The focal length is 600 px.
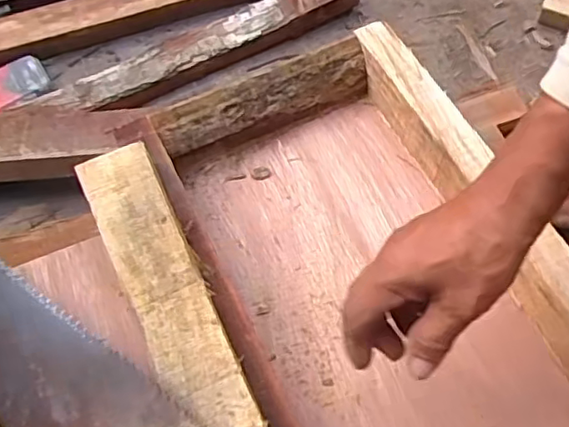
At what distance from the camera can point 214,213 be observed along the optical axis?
0.578 meters

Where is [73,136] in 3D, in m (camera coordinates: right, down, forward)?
(-0.239, -0.087, 0.684)

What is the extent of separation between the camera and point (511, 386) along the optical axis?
0.497m

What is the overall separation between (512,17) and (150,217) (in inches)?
25.20

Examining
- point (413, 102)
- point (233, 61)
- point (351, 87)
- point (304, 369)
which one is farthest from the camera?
point (233, 61)

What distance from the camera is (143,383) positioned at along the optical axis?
399 mm

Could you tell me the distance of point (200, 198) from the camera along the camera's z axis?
58.5 cm

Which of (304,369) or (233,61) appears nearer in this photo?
(304,369)

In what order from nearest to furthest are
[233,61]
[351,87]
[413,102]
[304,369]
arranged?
[304,369] → [413,102] → [351,87] → [233,61]

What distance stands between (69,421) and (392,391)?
0.830 feet

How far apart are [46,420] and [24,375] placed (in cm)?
3.9

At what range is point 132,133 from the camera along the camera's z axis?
1.812 ft

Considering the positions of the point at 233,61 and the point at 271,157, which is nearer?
the point at 271,157

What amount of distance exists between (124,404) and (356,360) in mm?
156

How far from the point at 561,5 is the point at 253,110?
19.40 inches

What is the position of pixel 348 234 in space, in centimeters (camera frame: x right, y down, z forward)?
(6.0, 2.0, 56.9)

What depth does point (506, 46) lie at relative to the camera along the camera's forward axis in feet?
2.724

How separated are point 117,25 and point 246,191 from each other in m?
0.388

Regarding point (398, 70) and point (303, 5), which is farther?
point (303, 5)

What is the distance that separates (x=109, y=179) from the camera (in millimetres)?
487

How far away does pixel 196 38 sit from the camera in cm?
79.0

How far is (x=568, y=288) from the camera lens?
48.1 cm

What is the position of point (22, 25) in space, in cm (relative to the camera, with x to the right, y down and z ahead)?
(-35.2, -25.3, 81.1)
